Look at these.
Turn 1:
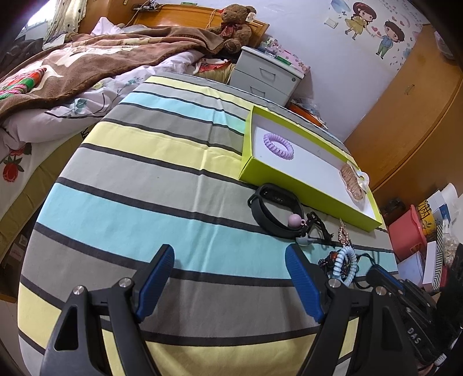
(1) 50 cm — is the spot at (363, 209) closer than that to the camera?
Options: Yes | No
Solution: Yes
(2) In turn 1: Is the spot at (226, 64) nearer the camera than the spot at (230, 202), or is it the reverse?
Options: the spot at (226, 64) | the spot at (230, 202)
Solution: the spot at (230, 202)
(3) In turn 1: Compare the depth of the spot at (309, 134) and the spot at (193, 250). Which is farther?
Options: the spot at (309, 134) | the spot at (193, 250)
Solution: the spot at (309, 134)
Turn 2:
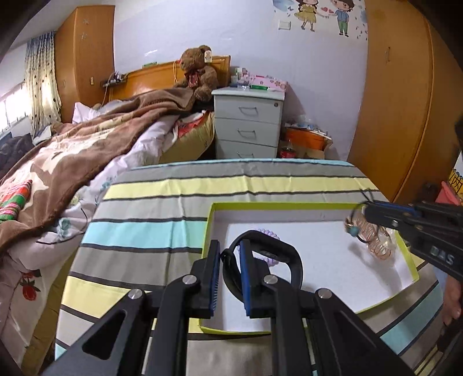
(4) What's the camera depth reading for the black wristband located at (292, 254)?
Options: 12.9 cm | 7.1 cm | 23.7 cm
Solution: 12.9 cm
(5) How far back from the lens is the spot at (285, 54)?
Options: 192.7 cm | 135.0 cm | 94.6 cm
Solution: 94.6 cm
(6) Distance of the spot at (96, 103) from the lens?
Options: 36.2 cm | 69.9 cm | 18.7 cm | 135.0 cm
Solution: 135.0 cm
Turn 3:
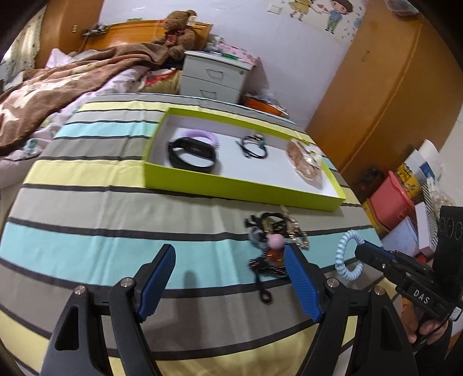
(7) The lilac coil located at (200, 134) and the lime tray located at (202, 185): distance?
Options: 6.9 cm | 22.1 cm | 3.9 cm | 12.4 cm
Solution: 12.4 cm
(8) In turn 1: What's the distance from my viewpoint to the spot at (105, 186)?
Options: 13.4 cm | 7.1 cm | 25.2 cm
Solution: 13.4 cm
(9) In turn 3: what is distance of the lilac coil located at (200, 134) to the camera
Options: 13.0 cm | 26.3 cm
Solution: 26.3 cm
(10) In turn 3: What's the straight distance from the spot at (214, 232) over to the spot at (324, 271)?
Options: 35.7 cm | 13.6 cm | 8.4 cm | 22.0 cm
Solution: 13.6 cm
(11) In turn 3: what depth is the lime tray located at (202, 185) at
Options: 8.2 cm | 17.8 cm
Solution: 17.8 cm
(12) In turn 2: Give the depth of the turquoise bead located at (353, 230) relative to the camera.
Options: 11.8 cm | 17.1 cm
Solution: 17.1 cm
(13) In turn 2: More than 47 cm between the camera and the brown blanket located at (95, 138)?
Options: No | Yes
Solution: Yes
